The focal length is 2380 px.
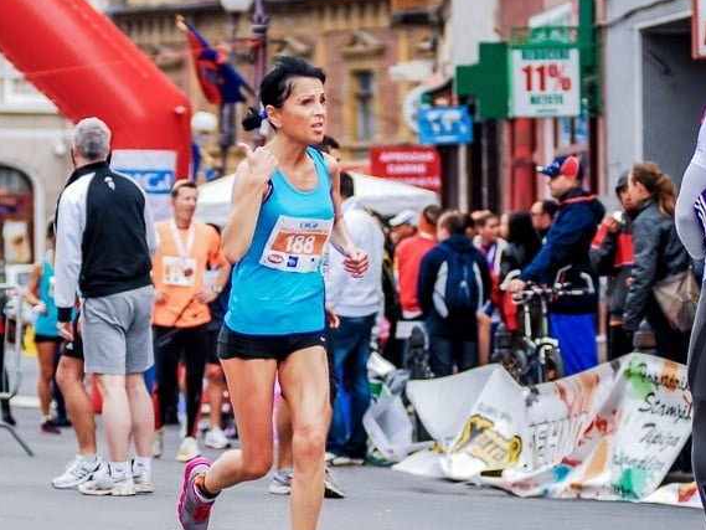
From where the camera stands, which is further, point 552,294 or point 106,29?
point 106,29

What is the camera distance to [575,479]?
525 inches

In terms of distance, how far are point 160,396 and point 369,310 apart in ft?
6.53

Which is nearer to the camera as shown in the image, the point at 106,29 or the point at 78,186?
the point at 78,186

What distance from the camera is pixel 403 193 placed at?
24.1m

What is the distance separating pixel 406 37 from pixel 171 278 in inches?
2207

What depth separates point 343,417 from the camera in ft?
52.1

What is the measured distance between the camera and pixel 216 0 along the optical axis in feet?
252

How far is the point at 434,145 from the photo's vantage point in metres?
37.1

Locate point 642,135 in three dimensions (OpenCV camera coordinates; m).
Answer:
(2.71, -1.21, 22.52)

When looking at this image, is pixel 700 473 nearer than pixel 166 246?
Yes

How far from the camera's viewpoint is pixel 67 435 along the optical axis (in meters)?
19.3

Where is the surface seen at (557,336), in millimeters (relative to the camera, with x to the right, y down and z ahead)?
(1382, 486, 16160)

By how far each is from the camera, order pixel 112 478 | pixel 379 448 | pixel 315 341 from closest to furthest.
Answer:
pixel 315 341 < pixel 112 478 < pixel 379 448

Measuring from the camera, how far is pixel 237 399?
27.0 ft

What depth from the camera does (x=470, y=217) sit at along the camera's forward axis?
19092 millimetres

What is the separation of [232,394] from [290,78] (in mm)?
1106

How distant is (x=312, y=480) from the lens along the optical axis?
26.0ft

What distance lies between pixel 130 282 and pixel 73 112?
328 inches

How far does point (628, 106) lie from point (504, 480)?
9775 mm

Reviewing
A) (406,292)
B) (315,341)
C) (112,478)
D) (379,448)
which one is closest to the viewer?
(315,341)

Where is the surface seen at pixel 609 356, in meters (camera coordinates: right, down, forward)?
(1.72, 0.61, 16.01)

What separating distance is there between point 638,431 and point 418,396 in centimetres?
254
